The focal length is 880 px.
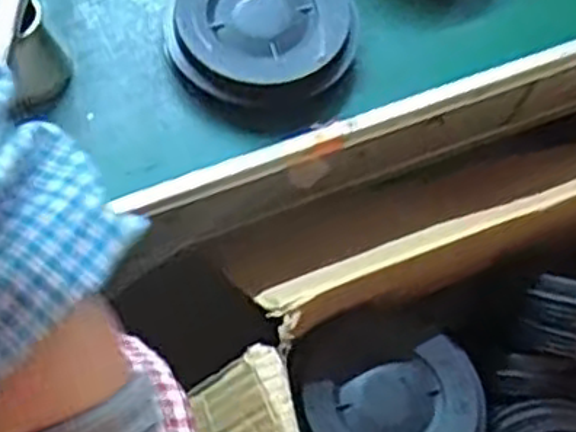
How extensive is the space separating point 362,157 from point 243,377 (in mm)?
218

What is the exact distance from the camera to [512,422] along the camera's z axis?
1.865 feet

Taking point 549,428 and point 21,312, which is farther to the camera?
point 549,428

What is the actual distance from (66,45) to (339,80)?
17.4 centimetres

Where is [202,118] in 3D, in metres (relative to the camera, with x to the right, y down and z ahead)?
(-0.053, -0.061, 0.550)

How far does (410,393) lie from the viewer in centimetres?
56.1

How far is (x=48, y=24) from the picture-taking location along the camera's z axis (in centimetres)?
54.5

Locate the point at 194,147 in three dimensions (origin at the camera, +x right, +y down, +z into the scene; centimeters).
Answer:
(-5.8, -4.2, 53.9)

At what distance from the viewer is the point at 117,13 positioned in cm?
58.1

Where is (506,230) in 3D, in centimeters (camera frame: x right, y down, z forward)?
(14.1, 0.9, 58.7)

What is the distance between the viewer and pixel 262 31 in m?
0.553

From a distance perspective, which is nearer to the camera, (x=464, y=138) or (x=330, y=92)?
(x=330, y=92)

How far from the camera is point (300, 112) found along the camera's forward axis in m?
0.548

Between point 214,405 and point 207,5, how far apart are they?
0.250 meters

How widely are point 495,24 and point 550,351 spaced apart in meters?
0.220

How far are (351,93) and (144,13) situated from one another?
14.9cm

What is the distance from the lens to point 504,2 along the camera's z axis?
619mm

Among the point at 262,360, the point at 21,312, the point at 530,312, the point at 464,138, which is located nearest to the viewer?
the point at 21,312

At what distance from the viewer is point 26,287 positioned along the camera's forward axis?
23.7cm

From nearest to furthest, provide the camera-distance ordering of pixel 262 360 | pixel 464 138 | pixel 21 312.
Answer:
pixel 21 312 < pixel 262 360 < pixel 464 138

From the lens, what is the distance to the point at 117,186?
0.520 metres

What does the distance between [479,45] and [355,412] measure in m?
0.252

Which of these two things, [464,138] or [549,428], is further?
[464,138]
